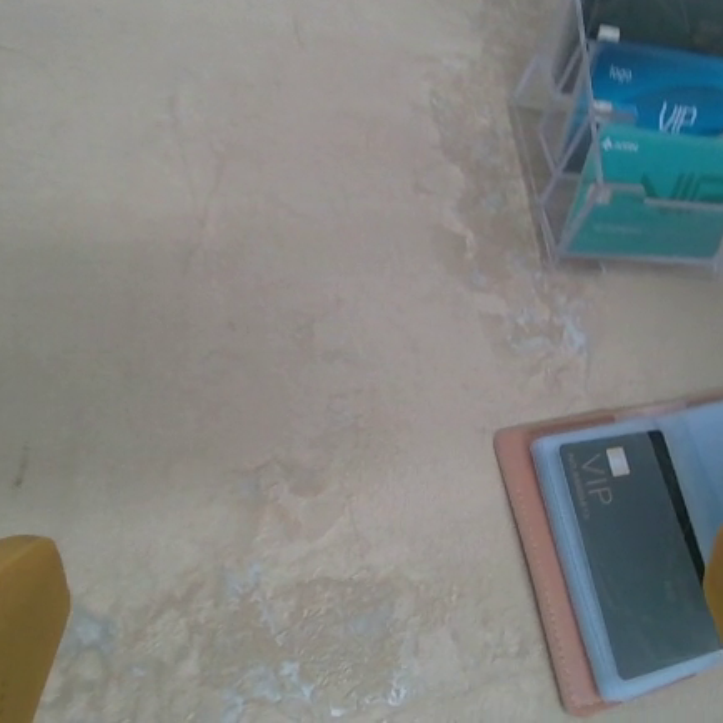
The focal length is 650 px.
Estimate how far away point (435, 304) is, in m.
0.278
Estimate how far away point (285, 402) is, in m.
0.243
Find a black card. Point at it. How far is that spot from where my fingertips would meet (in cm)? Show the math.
Where the fingertips would meet: pixel (378, 555), depth ≈ 9.4 cm
Black card: pixel (640, 547), depth ≈ 25.5 cm
Ahead = object depth - fingertip depth = 25.5 - 9.4 = 16.1 cm
Right of the fingertips ≈ 10.5 cm
Down from the fingertips ≈ 5.6 cm
Total distance = √(ahead² + right² + down²) = √(16.1² + 10.5² + 5.6²) = 20.0 cm
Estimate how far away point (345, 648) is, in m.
0.218
